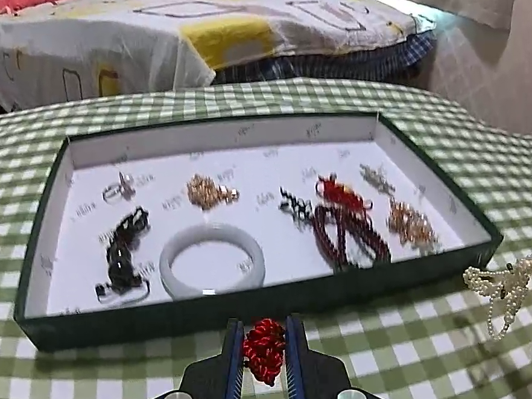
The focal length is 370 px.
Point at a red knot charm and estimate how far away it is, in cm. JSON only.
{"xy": [264, 345], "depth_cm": 11.6}
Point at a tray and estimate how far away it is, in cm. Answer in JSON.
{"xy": [201, 317], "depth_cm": 19.6}
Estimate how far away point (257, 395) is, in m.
0.183
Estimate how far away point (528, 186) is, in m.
0.377
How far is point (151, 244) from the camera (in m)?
0.257
